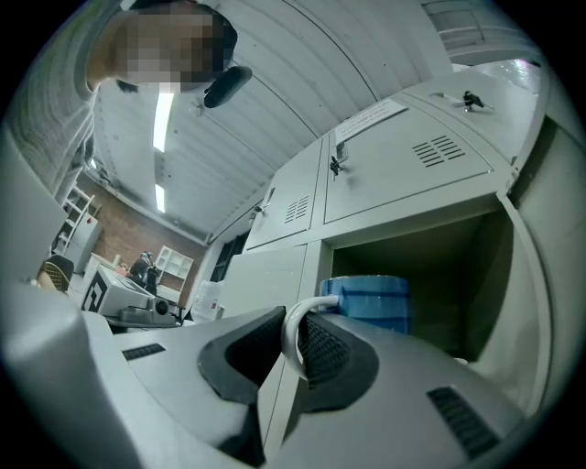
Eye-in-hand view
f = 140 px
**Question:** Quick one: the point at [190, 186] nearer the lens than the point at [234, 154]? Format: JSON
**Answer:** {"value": false}

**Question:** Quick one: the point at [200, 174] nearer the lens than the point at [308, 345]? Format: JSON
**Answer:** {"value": false}

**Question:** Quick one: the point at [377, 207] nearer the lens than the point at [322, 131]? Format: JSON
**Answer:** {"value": true}

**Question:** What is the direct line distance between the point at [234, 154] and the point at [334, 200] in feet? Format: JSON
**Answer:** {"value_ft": 7}

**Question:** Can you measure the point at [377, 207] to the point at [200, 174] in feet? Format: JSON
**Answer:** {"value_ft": 9}

